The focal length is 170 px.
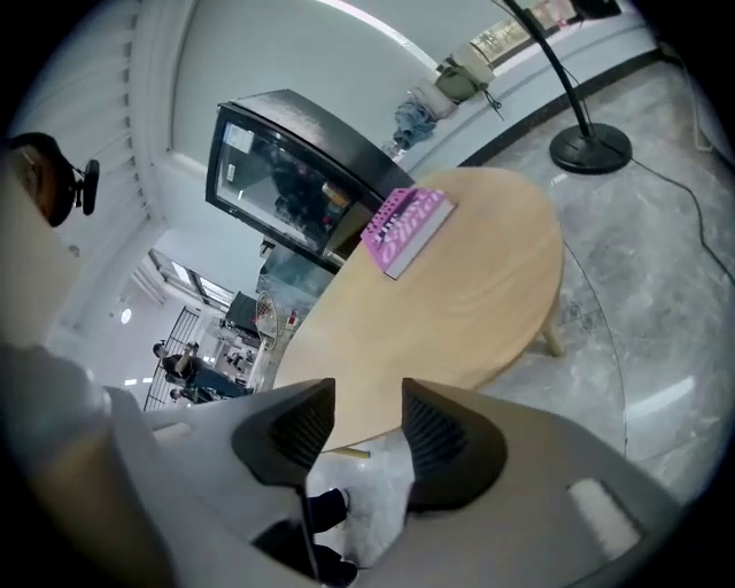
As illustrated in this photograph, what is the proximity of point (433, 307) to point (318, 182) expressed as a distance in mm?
504

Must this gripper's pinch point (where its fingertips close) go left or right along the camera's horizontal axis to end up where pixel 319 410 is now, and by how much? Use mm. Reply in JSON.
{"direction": "left", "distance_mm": 19}

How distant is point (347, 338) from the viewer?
348 millimetres

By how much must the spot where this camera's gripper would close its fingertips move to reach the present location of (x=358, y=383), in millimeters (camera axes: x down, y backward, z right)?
(86, -151, -7)

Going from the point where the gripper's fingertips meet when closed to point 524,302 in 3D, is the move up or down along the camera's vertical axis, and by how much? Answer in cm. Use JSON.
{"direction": "up", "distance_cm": 4.6}

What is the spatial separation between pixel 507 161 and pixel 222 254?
3.21 meters

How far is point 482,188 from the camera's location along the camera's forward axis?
8.14 inches

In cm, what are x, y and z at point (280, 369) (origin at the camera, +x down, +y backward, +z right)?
(34.8, -73.1, -40.7)

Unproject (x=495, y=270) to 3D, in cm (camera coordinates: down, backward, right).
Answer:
(-2.6, -15.6, 13.2)

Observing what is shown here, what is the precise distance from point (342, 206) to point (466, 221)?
443 millimetres

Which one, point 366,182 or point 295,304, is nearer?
point 366,182

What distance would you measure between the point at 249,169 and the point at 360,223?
419 millimetres

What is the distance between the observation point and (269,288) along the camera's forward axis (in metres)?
1.50

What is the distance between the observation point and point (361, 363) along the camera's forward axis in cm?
27.6

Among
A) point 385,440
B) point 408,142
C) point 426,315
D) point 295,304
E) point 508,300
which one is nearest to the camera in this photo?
point 508,300

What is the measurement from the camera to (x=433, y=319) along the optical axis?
0.655 ft

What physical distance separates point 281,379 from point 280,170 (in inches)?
30.20

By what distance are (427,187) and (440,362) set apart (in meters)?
0.36

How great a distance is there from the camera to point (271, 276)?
135.6 cm

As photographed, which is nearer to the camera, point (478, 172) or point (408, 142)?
point (478, 172)

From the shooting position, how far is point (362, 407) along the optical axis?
0.23 meters

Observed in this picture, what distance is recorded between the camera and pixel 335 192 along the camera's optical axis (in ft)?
1.63

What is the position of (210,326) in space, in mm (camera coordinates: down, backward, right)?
(1090, -4743, -5407)

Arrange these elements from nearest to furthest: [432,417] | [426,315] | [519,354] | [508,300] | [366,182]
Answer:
[432,417], [519,354], [508,300], [426,315], [366,182]

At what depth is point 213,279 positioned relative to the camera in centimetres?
267.9

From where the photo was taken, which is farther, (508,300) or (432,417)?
(508,300)

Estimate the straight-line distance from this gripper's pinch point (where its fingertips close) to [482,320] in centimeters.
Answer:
12.9
